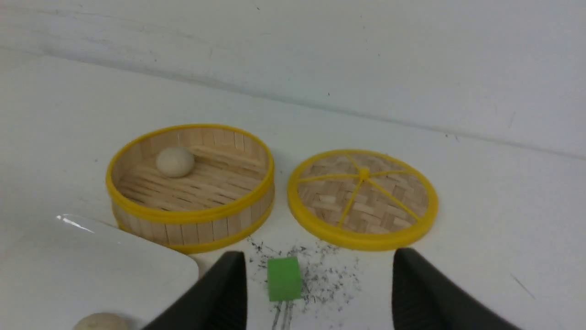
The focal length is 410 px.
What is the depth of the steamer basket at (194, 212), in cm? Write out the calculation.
True size ≈ 20.9 cm
Opposite edges: (107, 189), (274, 189)
Apparent size = 274 − 107 = 167 px
Distance from the camera = focal length × true size / apparent size = 410 × 20.9 / 167 = 51.3 cm
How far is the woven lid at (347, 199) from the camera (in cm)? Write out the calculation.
True size ≈ 21.3 cm
Opposite edges: (288, 198), (437, 202)
Apparent size = √((437 − 288)² + (202 − 198)²) = 149 px
Distance from the camera = focal length × true size / apparent size = 410 × 21.3 / 149 = 58.6 cm
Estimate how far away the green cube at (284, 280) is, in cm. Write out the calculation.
True size ≈ 4.7 cm
Opposite edges: (282, 258), (286, 300)
Apparent size = √((286 − 282)² + (300 − 258)²) = 42 px
Distance from the camera = focal length × true size / apparent size = 410 × 4.7 / 42 = 45.9 cm
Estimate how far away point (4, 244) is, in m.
0.52
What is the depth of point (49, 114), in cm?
79.0
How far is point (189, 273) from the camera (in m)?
0.47
